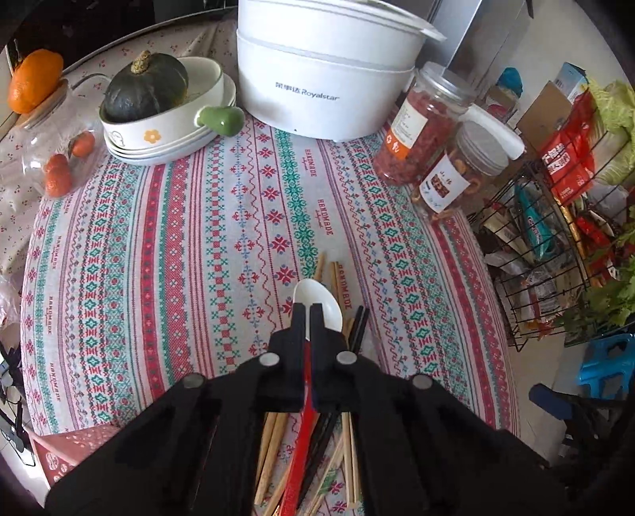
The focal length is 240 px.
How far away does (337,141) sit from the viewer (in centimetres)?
28.3

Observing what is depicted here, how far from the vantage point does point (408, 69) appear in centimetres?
19.2

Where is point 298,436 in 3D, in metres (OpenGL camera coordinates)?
(-0.007, -0.145, -0.149)

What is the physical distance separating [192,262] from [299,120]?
198 millimetres

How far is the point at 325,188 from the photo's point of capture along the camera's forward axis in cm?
25.0

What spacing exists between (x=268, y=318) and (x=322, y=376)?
12.3cm

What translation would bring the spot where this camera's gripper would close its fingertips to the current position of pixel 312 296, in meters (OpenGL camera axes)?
(0.005, -0.001, -0.052)

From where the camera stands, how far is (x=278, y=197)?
235 millimetres

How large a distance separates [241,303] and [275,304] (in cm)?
2.8

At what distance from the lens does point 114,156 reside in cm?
22.1

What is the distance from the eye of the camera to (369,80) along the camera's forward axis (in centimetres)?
20.0

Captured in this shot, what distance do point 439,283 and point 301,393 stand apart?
0.21 metres

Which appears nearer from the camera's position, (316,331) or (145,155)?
(316,331)

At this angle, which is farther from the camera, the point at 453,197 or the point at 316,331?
the point at 453,197

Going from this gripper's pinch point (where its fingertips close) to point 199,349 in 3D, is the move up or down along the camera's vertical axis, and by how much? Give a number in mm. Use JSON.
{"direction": "down", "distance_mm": 45}

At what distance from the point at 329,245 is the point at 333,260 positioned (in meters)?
0.01

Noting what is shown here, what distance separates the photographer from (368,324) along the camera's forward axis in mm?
201

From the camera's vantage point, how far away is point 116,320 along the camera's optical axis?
0.16 m

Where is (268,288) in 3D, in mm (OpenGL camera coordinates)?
(-31, -32, -200)

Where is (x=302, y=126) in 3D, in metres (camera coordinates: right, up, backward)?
(-0.005, 0.148, -0.267)

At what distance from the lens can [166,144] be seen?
0.21 meters

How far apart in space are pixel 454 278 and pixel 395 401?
221 millimetres

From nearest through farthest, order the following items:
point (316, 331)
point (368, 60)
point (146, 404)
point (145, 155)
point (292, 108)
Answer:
point (316, 331)
point (146, 404)
point (368, 60)
point (145, 155)
point (292, 108)

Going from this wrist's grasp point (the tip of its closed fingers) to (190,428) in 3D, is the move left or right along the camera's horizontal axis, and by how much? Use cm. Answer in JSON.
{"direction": "left", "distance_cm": 3.0}

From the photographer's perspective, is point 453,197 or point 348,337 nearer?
point 348,337

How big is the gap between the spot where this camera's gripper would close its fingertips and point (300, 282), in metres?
0.06

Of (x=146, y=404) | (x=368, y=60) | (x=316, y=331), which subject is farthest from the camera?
(x=368, y=60)
